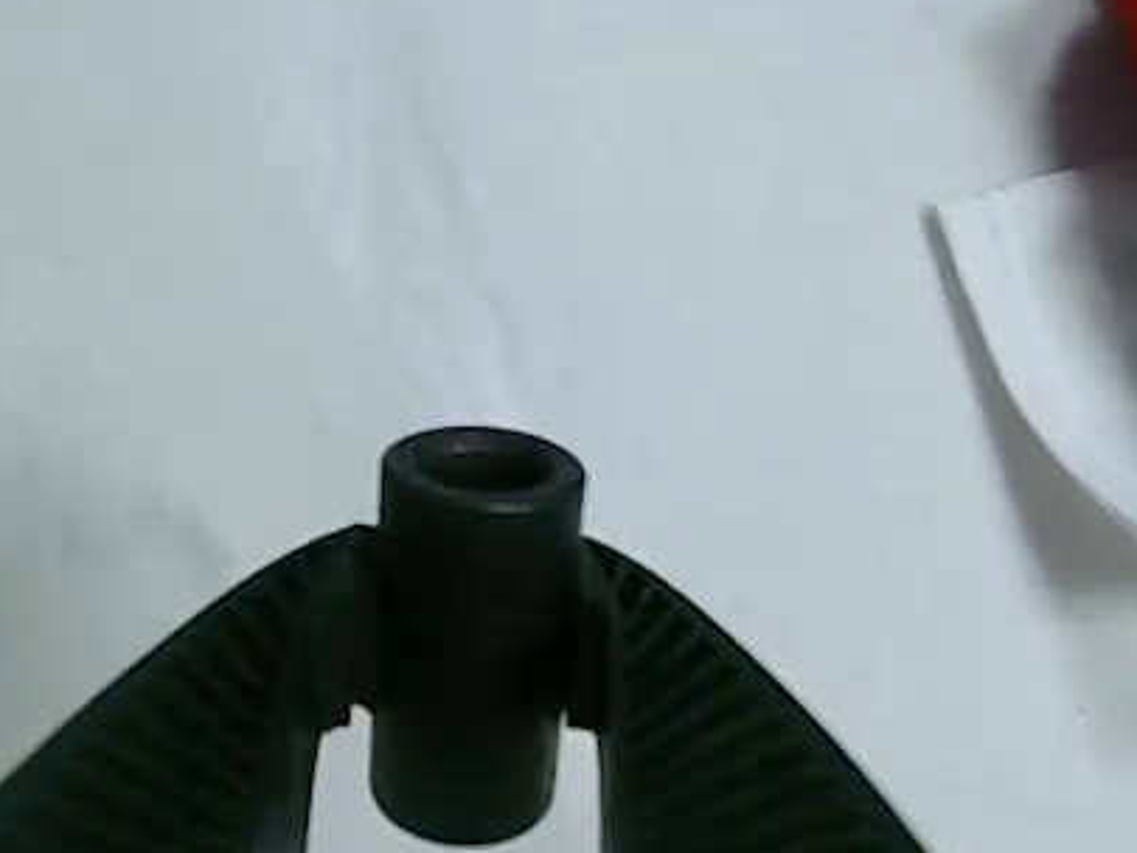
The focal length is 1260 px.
In camera coordinates, the sleeve has a depth of 12.6 cm.
The width of the sleeve is 2.1 cm.
End to end, the sleeve spans about 4.6 cm.
